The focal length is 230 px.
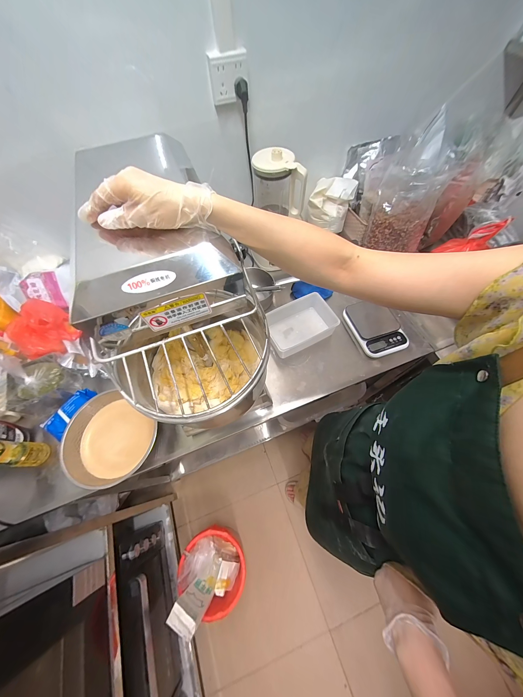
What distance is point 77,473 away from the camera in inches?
21.92

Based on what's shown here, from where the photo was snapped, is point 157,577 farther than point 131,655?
Yes

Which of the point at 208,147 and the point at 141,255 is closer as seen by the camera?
the point at 141,255

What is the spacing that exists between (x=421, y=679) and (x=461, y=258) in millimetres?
497

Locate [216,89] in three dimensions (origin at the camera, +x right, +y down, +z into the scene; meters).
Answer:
(-0.117, -0.673, 0.589)

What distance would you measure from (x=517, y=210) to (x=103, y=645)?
6.342 ft

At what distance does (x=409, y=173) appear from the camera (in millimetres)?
691

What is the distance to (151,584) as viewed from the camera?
0.93 metres

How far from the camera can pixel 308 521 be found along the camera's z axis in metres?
0.72

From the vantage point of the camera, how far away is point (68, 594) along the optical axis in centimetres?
54.3

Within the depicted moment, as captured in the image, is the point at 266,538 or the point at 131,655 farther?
the point at 266,538

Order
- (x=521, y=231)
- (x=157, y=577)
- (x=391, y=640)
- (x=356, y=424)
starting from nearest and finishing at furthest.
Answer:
(x=391, y=640), (x=356, y=424), (x=521, y=231), (x=157, y=577)

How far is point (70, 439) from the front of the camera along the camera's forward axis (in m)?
0.59

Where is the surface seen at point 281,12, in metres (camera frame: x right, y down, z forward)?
(0.042, -0.692, 0.466)

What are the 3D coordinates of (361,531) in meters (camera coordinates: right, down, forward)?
(0.179, 0.326, 0.405)

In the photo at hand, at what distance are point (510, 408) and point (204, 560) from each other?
122.1 centimetres

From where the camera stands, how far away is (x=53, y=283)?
2.298 ft

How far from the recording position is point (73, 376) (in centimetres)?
72.6

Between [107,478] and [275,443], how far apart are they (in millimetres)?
933

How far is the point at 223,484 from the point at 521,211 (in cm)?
178.4

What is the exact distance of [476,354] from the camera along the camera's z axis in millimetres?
251

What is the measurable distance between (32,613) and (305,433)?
3.830 feet

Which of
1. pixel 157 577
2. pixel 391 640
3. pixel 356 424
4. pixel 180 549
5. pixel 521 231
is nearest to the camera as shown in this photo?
pixel 391 640
